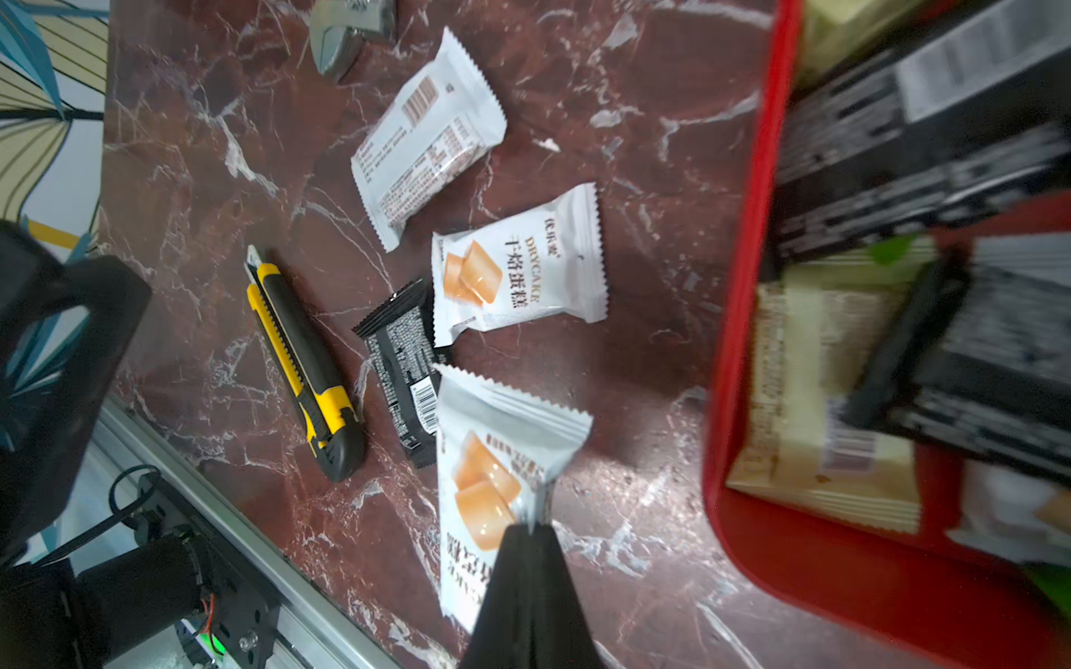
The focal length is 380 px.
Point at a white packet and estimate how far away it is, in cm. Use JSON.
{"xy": [440, 124], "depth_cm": 17.8}
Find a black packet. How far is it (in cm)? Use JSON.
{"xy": [396, 330], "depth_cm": 20.1}
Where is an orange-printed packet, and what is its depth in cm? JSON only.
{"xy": [507, 437], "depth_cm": 9.9}
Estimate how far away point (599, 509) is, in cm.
17.4
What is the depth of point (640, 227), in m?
0.16
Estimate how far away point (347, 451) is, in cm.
22.2
